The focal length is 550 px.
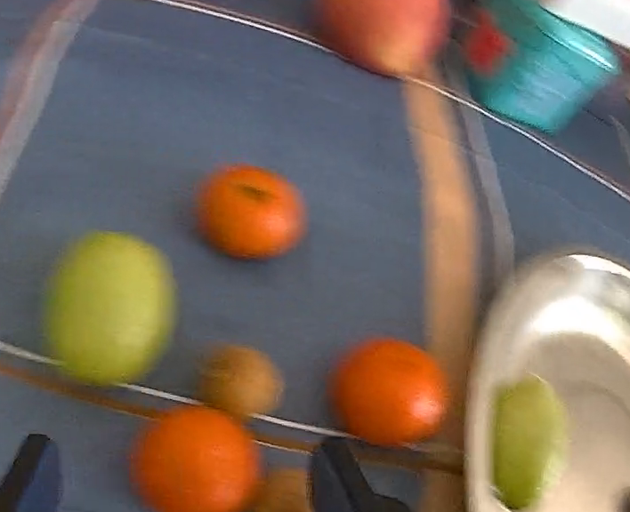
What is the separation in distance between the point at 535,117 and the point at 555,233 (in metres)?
0.101

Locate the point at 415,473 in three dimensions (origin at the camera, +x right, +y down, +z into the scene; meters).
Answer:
(0.043, 0.083, 0.200)

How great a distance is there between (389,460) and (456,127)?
203 mm

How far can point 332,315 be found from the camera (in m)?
0.220

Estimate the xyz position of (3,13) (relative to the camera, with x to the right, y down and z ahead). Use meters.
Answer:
(-0.159, -0.138, 0.241)

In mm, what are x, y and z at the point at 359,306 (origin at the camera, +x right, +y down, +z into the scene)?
(19, 21, 227)

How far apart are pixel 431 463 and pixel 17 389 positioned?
15.8 cm

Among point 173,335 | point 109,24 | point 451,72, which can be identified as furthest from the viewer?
point 451,72

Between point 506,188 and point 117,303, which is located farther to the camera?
point 506,188

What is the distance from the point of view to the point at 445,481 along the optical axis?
0.203 metres

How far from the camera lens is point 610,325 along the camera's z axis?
11.15 inches

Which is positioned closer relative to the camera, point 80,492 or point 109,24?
point 80,492

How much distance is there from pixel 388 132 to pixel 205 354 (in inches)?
6.35

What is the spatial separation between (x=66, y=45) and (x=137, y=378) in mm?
176

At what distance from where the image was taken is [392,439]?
18.2 cm

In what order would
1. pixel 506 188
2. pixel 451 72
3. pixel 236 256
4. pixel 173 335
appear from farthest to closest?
pixel 451 72 > pixel 506 188 > pixel 236 256 > pixel 173 335

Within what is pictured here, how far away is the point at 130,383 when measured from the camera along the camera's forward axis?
0.574ft

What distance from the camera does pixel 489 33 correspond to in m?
0.340

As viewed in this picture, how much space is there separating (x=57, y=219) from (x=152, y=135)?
0.061 metres

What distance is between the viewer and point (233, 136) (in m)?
0.247

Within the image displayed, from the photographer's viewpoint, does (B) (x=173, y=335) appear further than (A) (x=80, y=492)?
Yes

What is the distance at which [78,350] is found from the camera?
151 mm

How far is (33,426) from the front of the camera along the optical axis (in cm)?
15.4
